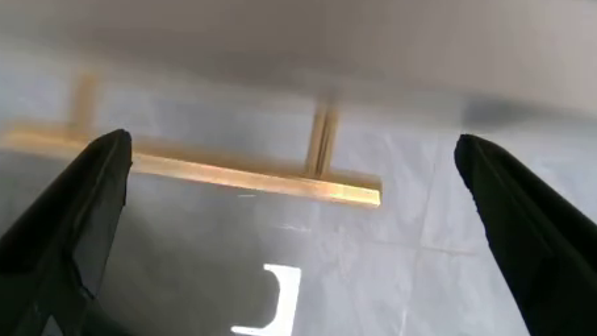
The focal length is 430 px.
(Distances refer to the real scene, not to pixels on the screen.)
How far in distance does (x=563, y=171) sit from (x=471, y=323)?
0.878 ft

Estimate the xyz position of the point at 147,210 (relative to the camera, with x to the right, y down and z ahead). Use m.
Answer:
(-0.216, 0.060, 0.599)

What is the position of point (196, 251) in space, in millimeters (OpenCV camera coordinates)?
(-149, 120, 613)

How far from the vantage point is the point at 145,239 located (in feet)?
1.977

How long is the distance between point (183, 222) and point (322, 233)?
0.202 metres

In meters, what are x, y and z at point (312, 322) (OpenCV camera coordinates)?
(0.018, 0.227, 0.640)

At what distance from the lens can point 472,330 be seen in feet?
2.194

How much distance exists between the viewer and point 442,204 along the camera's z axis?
25.54 inches

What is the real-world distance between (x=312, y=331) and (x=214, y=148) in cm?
30.5

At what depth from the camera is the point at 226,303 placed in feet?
2.054

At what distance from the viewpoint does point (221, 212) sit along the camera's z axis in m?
0.612

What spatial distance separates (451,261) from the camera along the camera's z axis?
0.656 m

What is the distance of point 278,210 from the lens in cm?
62.0

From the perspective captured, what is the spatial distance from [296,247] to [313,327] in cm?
12.3

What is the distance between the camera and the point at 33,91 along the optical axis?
566mm

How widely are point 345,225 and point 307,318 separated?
0.484 ft

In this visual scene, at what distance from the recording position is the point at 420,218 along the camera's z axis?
0.646 metres

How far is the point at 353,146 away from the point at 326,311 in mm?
245
